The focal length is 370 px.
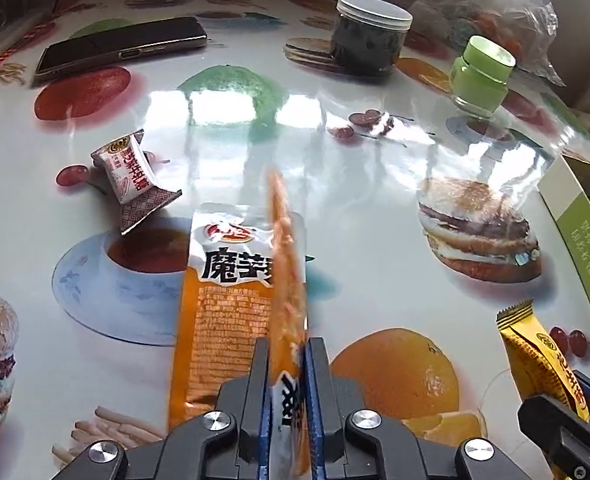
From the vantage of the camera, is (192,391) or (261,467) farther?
(192,391)

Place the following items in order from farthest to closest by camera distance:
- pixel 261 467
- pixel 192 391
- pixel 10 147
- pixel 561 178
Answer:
1. pixel 561 178
2. pixel 10 147
3. pixel 192 391
4. pixel 261 467

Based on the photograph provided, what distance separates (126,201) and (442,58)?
395 millimetres

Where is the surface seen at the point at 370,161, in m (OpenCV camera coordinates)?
(0.048, -0.050, 0.225)

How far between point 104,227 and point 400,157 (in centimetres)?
18.7

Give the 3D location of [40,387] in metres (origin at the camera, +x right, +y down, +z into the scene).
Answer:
(-0.105, 0.060, 0.115)

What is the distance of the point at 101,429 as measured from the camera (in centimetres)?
11.2

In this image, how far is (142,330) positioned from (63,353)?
1.48 inches

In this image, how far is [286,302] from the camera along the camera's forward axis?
124mm

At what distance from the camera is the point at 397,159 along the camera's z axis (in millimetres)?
232

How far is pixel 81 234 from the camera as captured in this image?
162mm

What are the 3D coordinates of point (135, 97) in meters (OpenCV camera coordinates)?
(-0.116, -0.105, 0.235)

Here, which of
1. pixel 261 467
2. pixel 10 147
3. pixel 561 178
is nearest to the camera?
pixel 261 467

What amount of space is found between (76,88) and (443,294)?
0.300 m

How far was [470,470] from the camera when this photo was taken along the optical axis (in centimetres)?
5.7

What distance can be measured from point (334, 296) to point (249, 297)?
0.130 ft

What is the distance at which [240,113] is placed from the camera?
23.6 centimetres

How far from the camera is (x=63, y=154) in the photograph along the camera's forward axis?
19.2 cm

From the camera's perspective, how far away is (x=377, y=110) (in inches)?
10.47

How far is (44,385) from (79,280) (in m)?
0.052

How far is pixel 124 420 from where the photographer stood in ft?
0.382

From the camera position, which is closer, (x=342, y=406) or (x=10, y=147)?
(x=342, y=406)

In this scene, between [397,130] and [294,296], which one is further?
[397,130]
